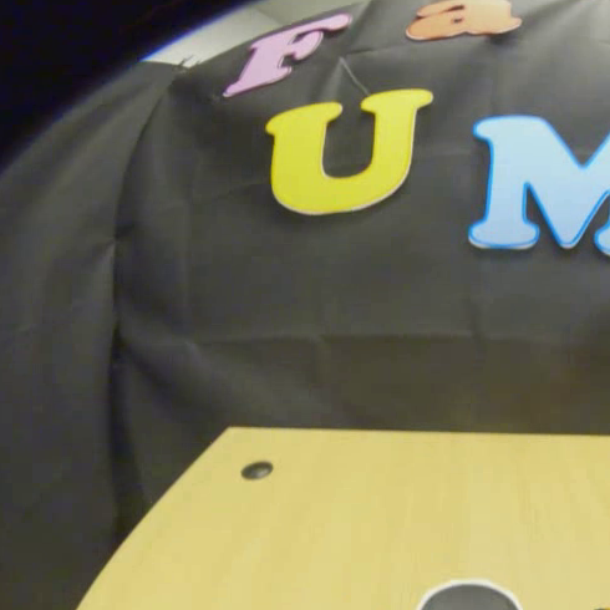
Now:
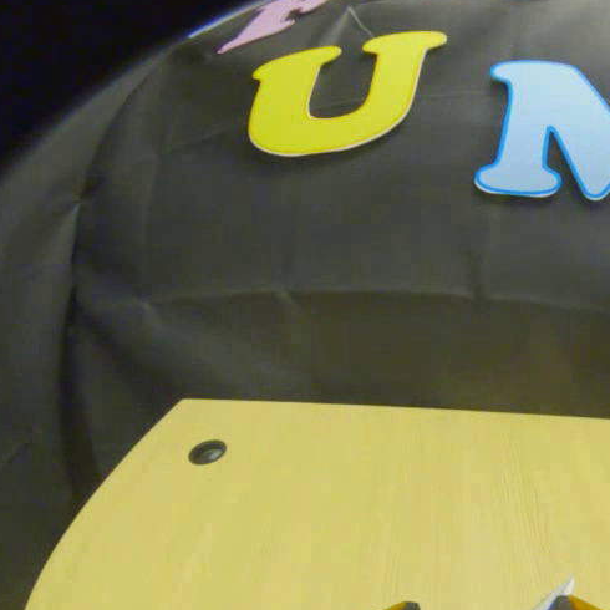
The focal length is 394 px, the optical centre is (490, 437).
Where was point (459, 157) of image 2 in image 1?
[454, 213]
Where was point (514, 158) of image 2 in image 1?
[499, 214]
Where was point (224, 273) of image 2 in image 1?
[261, 319]
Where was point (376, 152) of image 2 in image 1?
[385, 211]
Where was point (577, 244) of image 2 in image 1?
[556, 287]
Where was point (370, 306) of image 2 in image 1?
[388, 347]
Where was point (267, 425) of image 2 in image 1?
[303, 450]
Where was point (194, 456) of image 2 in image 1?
[244, 474]
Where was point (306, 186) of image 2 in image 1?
[328, 241]
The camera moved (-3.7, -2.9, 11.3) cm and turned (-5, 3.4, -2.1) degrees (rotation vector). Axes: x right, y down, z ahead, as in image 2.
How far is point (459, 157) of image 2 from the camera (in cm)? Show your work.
Same point in image 1: (454, 213)
Lens distortion: too large to triangulate
Estimated depth ≈ 44.1 cm
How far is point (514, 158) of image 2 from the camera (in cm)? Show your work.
Same point in image 1: (499, 214)
Lens distortion: too large to triangulate
Estimated depth ≈ 44.0 cm
